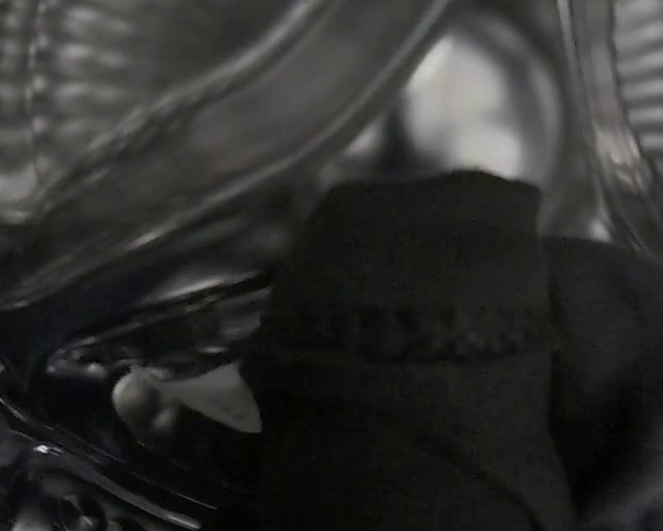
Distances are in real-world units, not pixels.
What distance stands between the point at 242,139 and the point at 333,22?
0.159 ft

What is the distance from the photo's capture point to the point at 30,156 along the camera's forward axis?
0.537 feet

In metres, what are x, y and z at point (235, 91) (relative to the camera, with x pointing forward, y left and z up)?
(0.143, 0.033, 0.057)

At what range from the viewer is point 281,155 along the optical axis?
14.7cm

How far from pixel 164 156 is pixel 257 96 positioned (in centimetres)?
4.1

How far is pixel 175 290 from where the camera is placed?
0.582 ft

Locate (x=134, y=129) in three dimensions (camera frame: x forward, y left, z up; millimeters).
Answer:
(154, 73, 49)

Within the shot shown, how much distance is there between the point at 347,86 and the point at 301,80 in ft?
0.049

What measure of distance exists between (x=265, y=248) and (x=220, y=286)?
2.6 centimetres

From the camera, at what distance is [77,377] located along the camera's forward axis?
20.2cm

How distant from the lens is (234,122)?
14.6 cm

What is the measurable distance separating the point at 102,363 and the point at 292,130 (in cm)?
14.4

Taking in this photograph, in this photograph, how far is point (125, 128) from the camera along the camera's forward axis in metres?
0.155

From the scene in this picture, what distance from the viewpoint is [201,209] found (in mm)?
159

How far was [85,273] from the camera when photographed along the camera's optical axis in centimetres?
17.7

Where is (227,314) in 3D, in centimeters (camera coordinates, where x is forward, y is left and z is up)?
(17.9, 4.2, -1.9)

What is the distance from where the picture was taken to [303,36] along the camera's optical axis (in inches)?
5.24
